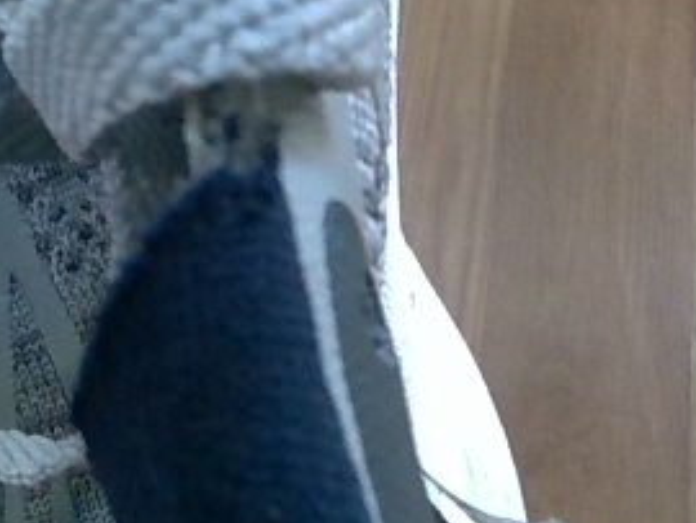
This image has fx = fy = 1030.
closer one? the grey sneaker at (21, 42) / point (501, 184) The grey sneaker at (21, 42).
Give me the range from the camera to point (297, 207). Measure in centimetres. 5.7 centimetres.
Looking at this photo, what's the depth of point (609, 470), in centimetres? 51.7 centimetres.
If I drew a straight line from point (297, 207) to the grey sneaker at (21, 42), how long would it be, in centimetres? 2.1 centimetres.
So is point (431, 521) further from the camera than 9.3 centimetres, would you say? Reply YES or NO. NO.
